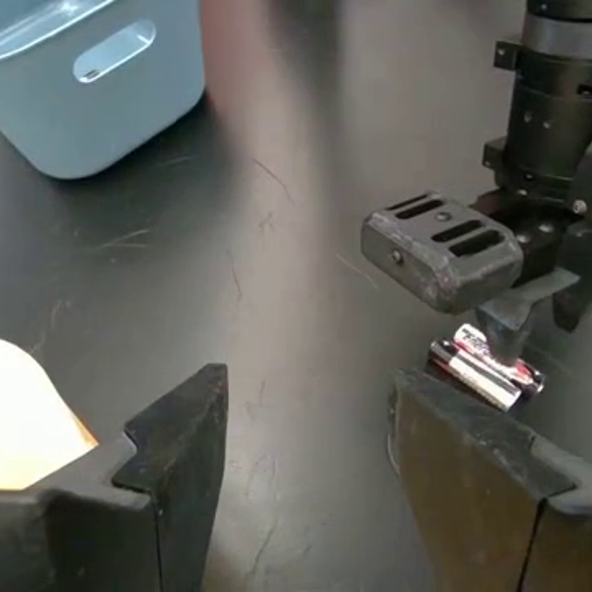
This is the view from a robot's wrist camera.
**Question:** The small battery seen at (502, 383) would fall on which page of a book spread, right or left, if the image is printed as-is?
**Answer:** right

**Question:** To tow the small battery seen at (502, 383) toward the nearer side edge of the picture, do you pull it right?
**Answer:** yes

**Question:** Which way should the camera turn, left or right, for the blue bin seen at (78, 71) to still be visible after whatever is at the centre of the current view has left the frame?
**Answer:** left

